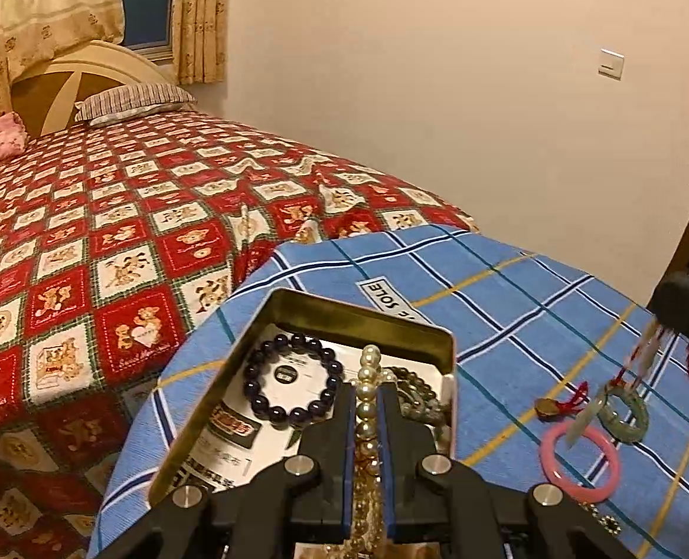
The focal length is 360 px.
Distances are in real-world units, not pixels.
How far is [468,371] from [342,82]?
1.913 metres

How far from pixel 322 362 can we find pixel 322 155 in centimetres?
69.8

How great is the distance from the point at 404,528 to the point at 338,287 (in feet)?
0.981

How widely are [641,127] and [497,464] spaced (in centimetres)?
125.6

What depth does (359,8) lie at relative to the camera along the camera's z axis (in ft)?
4.966

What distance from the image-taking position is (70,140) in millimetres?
1147

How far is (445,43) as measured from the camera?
1279 millimetres

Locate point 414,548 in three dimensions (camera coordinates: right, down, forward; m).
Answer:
(0.039, 0.155, 0.164)

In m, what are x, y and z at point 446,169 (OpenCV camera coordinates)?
(0.448, -0.494, 1.523)

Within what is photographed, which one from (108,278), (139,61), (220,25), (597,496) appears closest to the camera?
(597,496)

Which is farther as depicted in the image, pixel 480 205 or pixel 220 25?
pixel 220 25

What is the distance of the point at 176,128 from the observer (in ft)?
3.756

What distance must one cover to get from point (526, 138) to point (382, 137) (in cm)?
76.0

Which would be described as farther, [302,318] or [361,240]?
[361,240]

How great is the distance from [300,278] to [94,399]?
0.792 feet

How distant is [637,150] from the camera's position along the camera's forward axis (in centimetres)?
87.4

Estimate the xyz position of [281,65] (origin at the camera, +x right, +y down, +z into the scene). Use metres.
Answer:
(-0.439, -1.453, 2.127)

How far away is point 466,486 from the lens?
6.7 centimetres

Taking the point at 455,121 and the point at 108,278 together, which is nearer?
the point at 108,278

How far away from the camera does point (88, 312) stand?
316 mm

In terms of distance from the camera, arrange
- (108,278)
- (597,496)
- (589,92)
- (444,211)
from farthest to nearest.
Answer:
(589,92), (444,211), (108,278), (597,496)

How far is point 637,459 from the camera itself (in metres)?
0.206

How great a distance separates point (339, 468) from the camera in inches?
3.06
